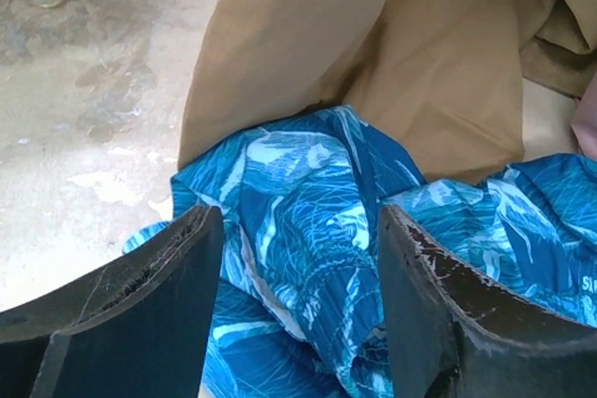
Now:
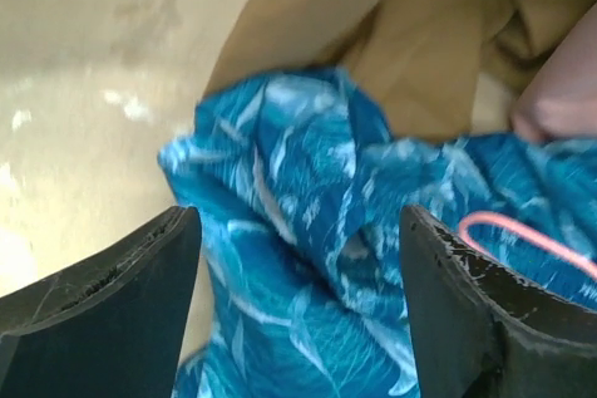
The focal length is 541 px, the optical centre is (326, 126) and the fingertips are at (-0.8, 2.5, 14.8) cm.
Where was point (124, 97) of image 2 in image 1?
[97, 178]
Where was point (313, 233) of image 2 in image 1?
[317, 337]
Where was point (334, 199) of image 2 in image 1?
[336, 289]
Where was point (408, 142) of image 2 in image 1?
[441, 184]
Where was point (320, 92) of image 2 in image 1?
[314, 143]
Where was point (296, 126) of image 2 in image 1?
[286, 191]
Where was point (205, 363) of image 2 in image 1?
out of view
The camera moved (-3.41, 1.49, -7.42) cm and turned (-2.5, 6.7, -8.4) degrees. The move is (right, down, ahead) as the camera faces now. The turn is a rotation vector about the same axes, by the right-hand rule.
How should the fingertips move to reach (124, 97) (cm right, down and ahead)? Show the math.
In image 1: (97, 178)
Lens distortion: small
With the camera's turn undone = (97, 178) rotated by (2.5, -6.7, 8.4) degrees = (15, 116)
Disparity in x = 15 - 124 = -109 px
Pixels from centre = 15 - 326 = -311 px
Depth = (focal length × move right - pixels from centre × move ahead) / disparity = (541 × (-3.41) - (-311) × (-7.42)) / (-109) = (-1844.81 - 2307.62) / (-109) = -4152.43 / (-109) = 38.1 cm
Right of the camera = (x - centre x) × depth / focal length = (124 - 326) × 38.1 / 541 = -14.2 cm
Down from the camera = (y - centre y) × depth / focal length = (97 - 126) × 38.1 / 541 = -2.0 cm
Offset = (right, down, depth) - fingertips = (-14.2, -2.0, 38.1) - (-0.8, 2.5, 14.8) = (-13.4, -4.5, 23.3) cm
Would closing now pinch that exact spot? no
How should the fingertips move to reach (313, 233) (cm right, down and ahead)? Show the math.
In image 1: (317, 337)
Lens distortion: small
With the camera's turn undone = (317, 337) rotated by (2.5, -6.7, 8.4) degrees = (225, 304)
Disparity in x = 225 - 313 = -88 px
Pixels from centre = 225 - 326 = -101 px
Depth = (focal length × move right - pixels from centre × move ahead) / disparity = (541 × (-3.41) - (-101) × (-7.42)) / (-88) = (-1844.81 - 749.42) / (-88) = -2594.23 / (-88) = 29.5 cm
Right of the camera = (x - centre x) × depth / focal length = (313 - 326) × 29.5 / 541 = -0.7 cm
Down from the camera = (y - centre y) × depth / focal length = (233 - 126) × 29.5 / 541 = 5.8 cm
Offset = (right, down, depth) - fingertips = (-0.7, 5.8, 29.5) - (-0.8, 2.5, 14.8) = (0.1, 3.3, 14.7) cm
Would closing now pinch that exact spot? no
